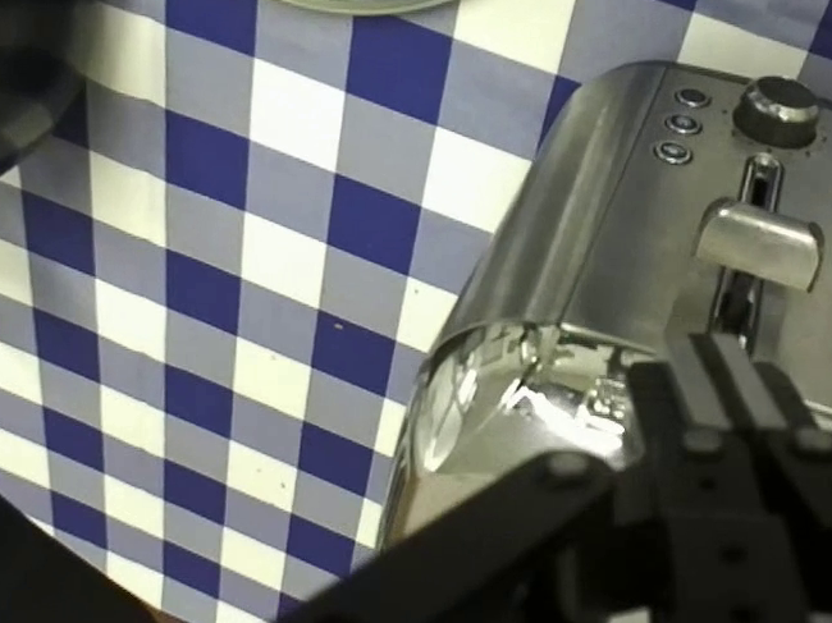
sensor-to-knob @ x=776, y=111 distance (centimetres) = 30
